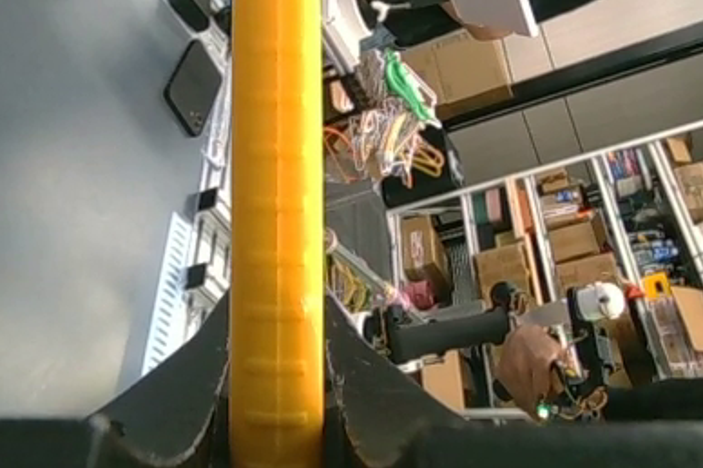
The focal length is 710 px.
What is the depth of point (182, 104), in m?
0.858
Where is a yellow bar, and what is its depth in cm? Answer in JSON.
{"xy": [276, 294], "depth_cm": 8.0}
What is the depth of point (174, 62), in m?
0.883
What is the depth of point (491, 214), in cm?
429.2
